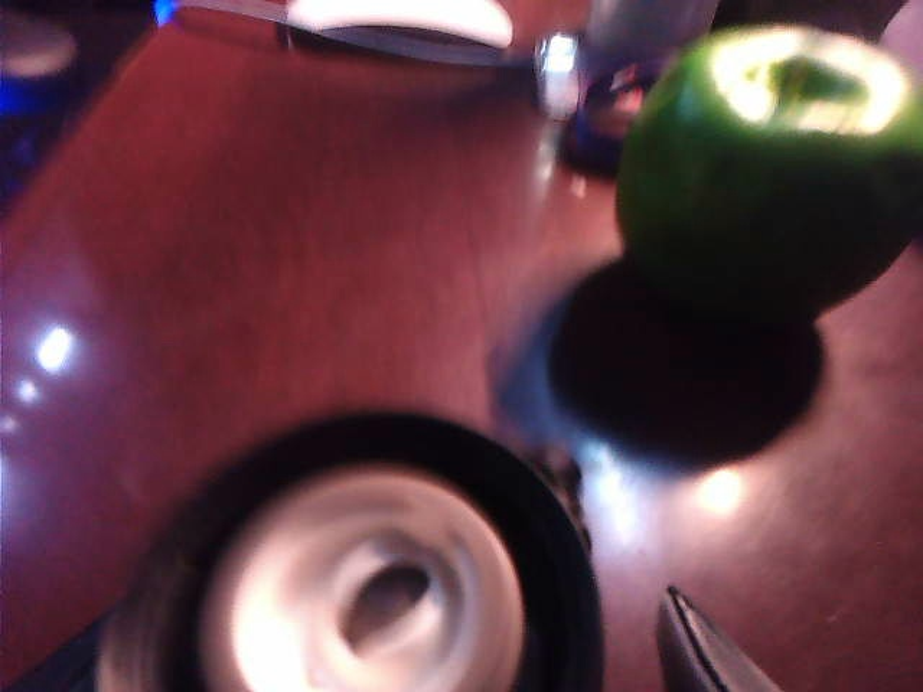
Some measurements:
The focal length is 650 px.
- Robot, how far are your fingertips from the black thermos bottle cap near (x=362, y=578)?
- 0.3in
